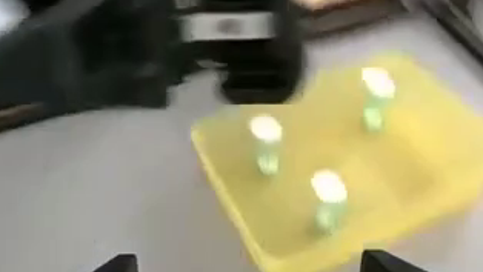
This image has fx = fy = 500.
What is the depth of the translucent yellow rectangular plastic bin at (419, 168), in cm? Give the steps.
Actual size ≈ 19.0 cm
Opposite edges: (319, 74), (394, 240)
Apparent size = √((394 - 319)² + (240 - 74)²) = 182 px
Distance = focal length × actual size / apparent size = 500 × 19.0 / 182 = 52.2 cm
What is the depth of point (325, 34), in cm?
68.1
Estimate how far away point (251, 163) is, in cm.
55.4
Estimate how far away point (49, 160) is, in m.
0.600
